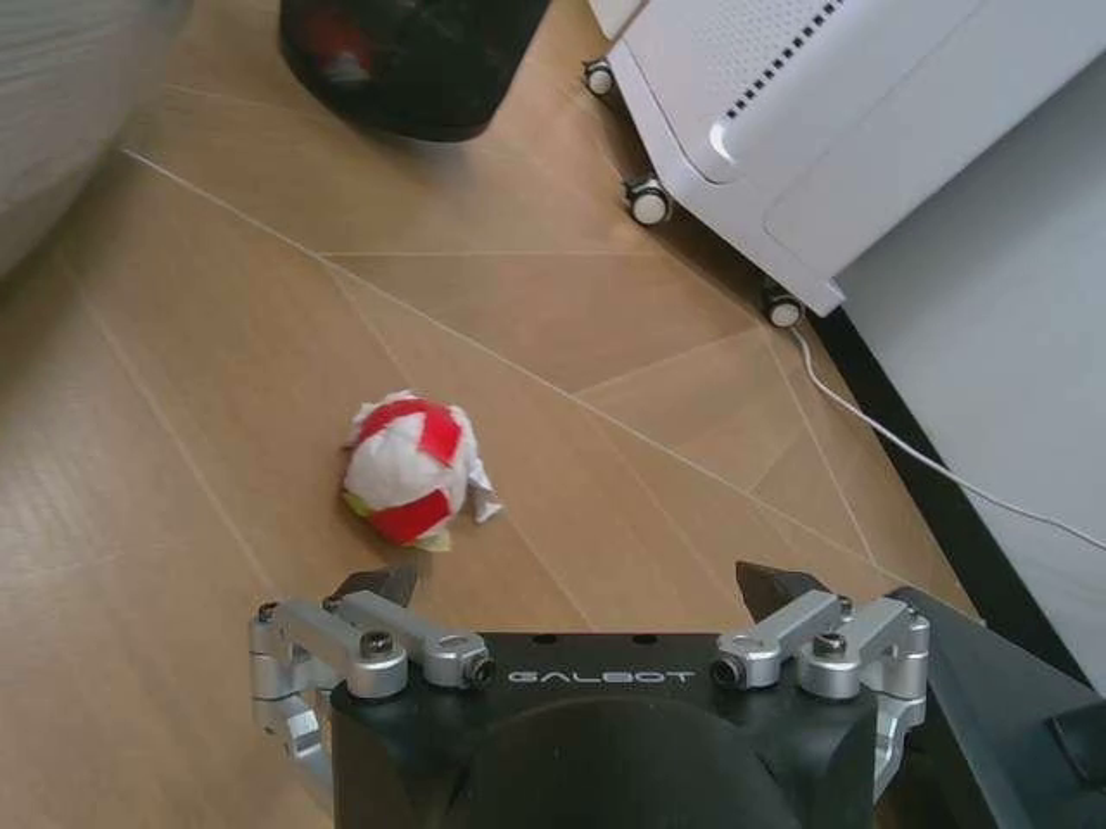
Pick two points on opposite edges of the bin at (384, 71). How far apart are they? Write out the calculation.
Physical size ≈ 17.8 cm
Opposite edges: (291, 71), (515, 71)
Size in pixels = 515 - 291 = 224 px
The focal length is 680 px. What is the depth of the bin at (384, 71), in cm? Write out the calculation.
Depth = focal length * physical size / size in pixels = 680 * 17.8 / 224 = 54.0 cm
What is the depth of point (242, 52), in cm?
49.9
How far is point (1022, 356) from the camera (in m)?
0.89
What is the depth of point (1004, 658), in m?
0.47
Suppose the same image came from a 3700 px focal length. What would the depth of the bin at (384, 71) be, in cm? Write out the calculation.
Depth = focal length * physical size / size in pixels = 3700 * 17.8 / 224 = 294.0 cm
